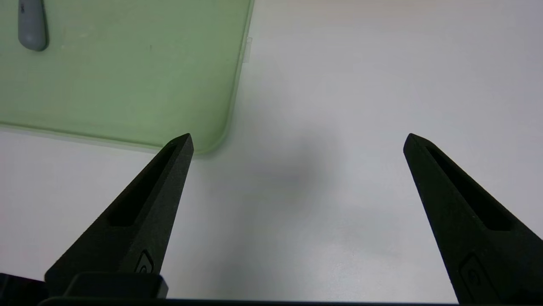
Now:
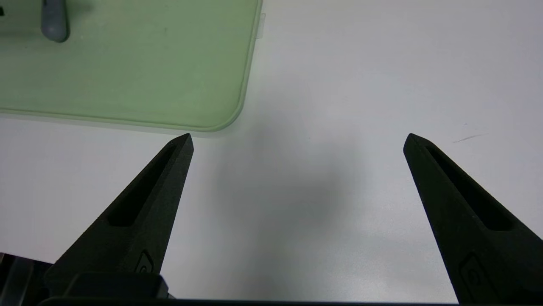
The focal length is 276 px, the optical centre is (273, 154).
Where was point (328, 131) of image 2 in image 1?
[310, 158]
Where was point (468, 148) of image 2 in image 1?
hidden
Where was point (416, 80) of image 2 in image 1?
[390, 112]
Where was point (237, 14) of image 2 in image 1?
[225, 36]
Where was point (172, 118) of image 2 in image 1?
[158, 138]
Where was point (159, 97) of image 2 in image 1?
[145, 116]
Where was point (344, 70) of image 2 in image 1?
[326, 99]
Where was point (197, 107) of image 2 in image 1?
[184, 129]
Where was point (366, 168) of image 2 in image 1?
[343, 194]
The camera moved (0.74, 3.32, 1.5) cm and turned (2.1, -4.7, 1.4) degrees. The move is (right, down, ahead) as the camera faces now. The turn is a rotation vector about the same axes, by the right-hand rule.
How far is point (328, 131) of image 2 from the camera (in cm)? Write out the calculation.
Same point in image 1: (310, 158)
Lens distortion: small
Corrected for the turn = (310, 158) rotated by (-2.1, 4.7, -1.4) degrees = (334, 167)
Parallax in y = 167 - 131 = 36 px
Pixels from centre = 167 - 154 = 13 px
Depth = (focal length × move down - pixels from centre × move ahead) / parallax = (276 × 3.32 - 13 × 1.5) / 36 = (916.32 - 19.5) / 36 = 896.82 / 36 = 24.9 cm
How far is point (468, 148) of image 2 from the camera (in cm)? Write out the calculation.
Same point in image 1: hidden, so can't triangulate
Depth by eye ≈ 22.9 cm
